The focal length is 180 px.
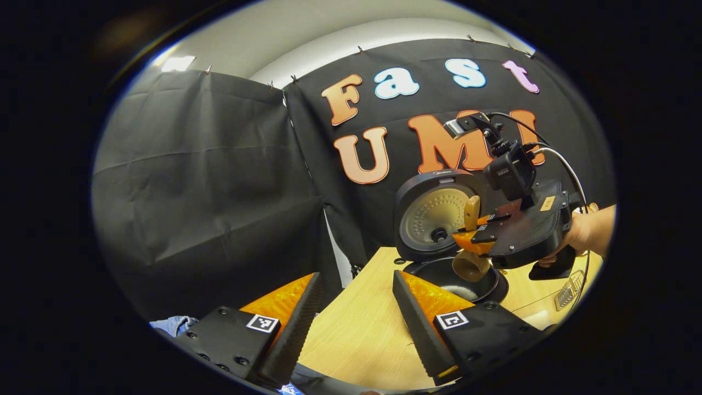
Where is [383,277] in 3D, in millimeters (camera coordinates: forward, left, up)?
(628, -134, -353)

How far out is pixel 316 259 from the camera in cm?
103.3

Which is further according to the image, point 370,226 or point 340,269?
point 340,269

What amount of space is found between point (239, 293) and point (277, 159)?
0.789 meters

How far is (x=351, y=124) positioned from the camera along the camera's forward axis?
2.936ft

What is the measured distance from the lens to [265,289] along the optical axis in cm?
64.0

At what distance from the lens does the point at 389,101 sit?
2.448 ft

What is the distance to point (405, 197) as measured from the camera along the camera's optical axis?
337 millimetres

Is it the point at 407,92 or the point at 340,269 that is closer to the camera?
the point at 407,92

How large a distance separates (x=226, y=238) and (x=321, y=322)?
1.612 ft

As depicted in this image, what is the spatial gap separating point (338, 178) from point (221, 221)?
0.741 meters

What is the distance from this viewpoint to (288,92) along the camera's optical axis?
3.310 ft

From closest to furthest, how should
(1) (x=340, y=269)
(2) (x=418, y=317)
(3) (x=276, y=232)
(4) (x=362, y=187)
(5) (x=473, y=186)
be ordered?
(2) (x=418, y=317)
(5) (x=473, y=186)
(3) (x=276, y=232)
(4) (x=362, y=187)
(1) (x=340, y=269)

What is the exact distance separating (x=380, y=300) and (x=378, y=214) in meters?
0.579

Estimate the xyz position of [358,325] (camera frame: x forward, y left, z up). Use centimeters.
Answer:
(37.9, -2.4, -40.7)

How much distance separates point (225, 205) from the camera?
1.918 ft

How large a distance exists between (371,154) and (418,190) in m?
0.616

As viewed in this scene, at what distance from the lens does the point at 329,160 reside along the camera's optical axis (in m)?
1.068

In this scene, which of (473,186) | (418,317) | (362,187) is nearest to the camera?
(418,317)

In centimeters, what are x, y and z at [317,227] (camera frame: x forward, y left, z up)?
(109.7, 21.0, -20.4)

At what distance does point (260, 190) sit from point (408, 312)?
0.838 meters

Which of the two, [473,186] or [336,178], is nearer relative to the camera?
[473,186]

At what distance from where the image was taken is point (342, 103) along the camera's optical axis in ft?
2.878
